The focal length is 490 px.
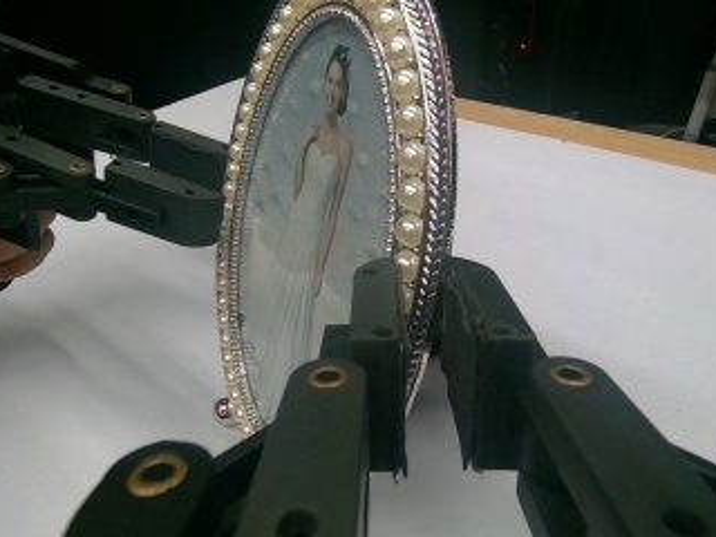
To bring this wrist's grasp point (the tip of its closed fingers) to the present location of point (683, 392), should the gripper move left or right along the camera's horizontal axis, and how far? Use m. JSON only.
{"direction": "right", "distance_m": 0.129}

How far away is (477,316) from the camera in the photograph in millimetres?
81

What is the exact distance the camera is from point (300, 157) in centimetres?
16.8

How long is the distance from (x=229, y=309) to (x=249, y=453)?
137mm

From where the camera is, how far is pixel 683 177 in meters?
0.35

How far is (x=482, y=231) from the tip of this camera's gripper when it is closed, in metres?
0.21

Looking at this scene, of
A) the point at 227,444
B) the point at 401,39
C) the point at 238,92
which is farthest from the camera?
the point at 238,92

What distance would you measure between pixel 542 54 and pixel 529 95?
0.13 m

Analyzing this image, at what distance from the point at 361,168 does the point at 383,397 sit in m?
0.07

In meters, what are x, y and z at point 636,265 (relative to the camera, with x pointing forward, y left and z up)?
(0.274, -0.162, 0.002)

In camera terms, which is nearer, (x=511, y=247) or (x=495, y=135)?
(x=511, y=247)

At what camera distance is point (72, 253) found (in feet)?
1.06

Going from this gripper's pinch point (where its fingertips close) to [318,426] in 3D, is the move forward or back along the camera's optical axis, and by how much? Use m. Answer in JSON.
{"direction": "back", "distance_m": 0.054}

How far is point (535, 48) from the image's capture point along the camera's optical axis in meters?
1.51

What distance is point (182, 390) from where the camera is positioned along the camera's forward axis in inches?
9.01

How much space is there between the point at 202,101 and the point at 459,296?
52.2 centimetres

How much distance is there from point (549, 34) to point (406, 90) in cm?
163.8

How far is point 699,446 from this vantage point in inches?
7.34

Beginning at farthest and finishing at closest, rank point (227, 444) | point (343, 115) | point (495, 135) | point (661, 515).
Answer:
point (495, 135), point (227, 444), point (343, 115), point (661, 515)

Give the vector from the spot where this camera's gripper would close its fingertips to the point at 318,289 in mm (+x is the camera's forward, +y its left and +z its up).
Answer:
(46, 26, 0)

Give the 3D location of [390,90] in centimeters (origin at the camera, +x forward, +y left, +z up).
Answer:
(11.0, -0.7, 4.1)

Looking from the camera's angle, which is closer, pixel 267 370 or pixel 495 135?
pixel 267 370

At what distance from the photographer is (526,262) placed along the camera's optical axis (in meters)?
0.28

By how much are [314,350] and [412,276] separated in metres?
0.07

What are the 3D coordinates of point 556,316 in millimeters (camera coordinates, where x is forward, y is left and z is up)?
(247, -103, -25)

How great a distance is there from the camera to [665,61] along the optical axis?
1.43 metres

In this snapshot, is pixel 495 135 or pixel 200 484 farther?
pixel 495 135
